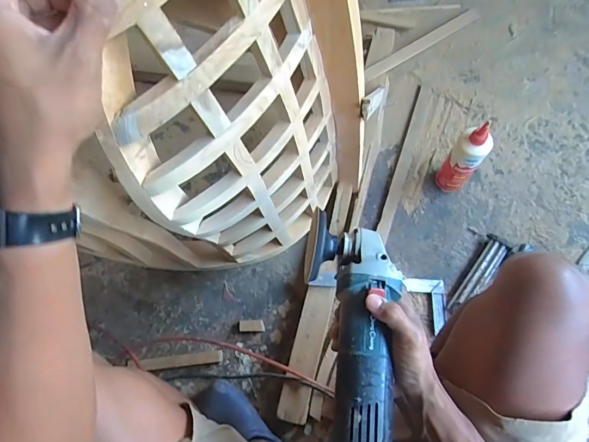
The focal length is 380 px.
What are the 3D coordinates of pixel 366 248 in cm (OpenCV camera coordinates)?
(8.4, 3.2, 44.2)

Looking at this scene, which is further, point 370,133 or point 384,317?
point 370,133

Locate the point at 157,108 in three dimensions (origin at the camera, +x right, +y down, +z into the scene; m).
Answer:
(-0.122, -0.101, 0.335)

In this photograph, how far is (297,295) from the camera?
82.9 centimetres

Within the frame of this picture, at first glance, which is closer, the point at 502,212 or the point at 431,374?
the point at 431,374

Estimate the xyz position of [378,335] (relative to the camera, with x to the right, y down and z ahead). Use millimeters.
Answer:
(90, 123, 404)

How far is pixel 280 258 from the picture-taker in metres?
0.85

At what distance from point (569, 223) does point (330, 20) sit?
2.401 feet

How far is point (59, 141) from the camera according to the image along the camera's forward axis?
8.92 inches

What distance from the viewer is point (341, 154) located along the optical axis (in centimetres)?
70.1

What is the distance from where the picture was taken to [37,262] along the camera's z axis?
0.23 metres

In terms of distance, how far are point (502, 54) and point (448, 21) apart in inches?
6.85

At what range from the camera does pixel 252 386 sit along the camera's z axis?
0.77 meters

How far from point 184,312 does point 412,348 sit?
1.917 feet

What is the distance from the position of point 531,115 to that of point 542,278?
732 millimetres

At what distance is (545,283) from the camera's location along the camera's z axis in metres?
0.38

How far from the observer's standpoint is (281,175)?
1.754 ft

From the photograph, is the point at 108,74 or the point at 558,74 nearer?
the point at 108,74

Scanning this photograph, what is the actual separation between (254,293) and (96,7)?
2.223 ft

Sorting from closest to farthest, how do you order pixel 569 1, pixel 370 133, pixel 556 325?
pixel 556 325, pixel 370 133, pixel 569 1

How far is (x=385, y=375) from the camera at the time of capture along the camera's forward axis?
39.3 centimetres

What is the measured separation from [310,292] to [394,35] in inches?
28.39

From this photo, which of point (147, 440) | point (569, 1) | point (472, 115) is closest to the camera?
point (147, 440)
